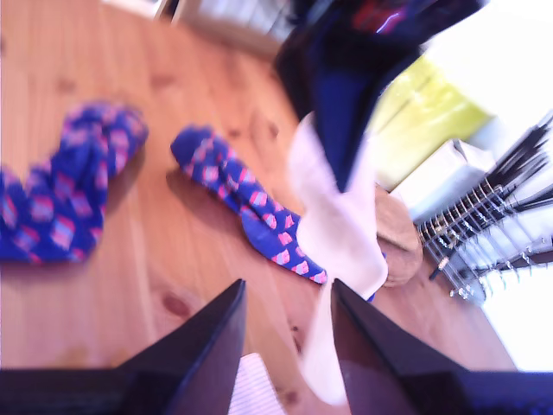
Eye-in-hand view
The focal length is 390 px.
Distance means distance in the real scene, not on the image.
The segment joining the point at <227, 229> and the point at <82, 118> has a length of 18.6cm.
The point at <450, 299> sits 62.4cm from the camera.
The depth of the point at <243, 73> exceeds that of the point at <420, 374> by 63.5cm.
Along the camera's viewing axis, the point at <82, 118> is 39.4cm out.
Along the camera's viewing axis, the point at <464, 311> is 62.6cm out.
